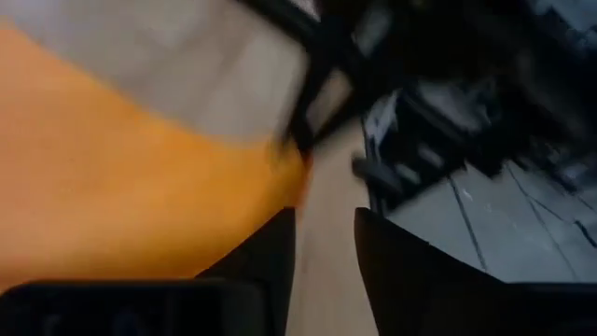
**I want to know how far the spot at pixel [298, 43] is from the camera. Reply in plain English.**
Along the camera's viewing axis, the spot at pixel [298, 43] is 0.389 m out.

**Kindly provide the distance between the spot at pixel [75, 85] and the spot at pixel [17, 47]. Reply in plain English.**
The distance separating the spot at pixel [75, 85] and the spot at pixel [17, 47] is roughly 0.032 m.

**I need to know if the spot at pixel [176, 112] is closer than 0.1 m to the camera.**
No.

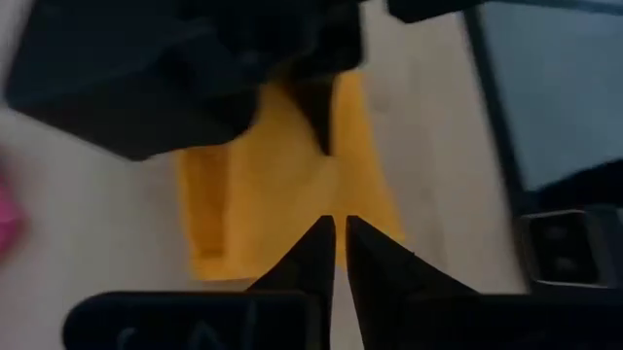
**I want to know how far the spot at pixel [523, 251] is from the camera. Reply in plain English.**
Along the camera's viewing axis, the spot at pixel [523, 251] is 0.208 m out.

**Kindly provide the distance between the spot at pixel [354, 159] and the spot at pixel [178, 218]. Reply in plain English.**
The distance separating the spot at pixel [354, 159] and the spot at pixel [178, 218] is roughly 0.111 m.

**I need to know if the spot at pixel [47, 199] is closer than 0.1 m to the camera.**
No.

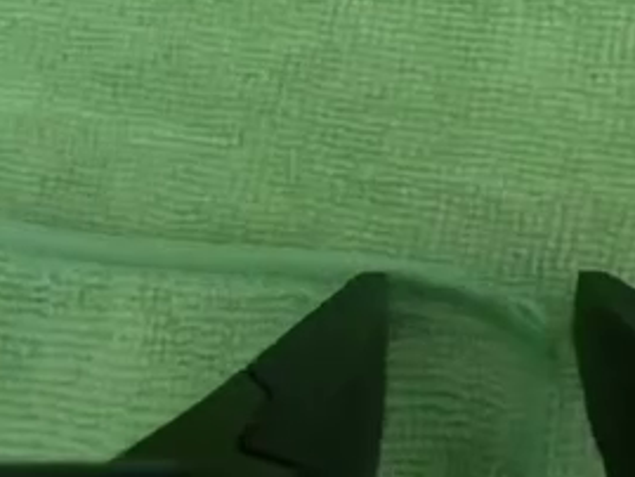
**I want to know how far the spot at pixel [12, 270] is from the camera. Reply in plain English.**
Along the camera's viewing axis, the spot at pixel [12, 270] is 0.130 m out.

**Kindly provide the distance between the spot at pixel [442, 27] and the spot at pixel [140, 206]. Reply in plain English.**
The distance separating the spot at pixel [442, 27] and the spot at pixel [140, 206] is roughly 0.055 m.

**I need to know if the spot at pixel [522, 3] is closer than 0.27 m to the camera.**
Yes.

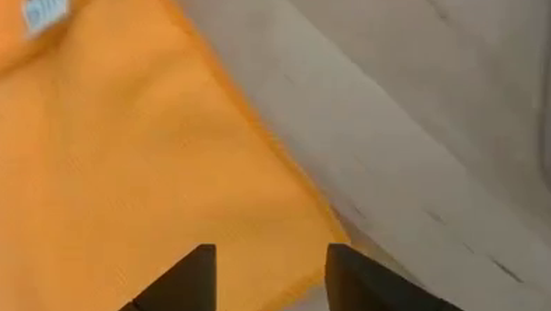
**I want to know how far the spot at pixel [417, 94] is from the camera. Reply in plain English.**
Along the camera's viewing axis, the spot at pixel [417, 94] is 0.172 m out.

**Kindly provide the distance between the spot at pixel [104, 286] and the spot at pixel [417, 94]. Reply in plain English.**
The distance separating the spot at pixel [104, 286] and the spot at pixel [417, 94] is roughly 0.137 m.

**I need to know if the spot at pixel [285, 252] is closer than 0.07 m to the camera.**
No.

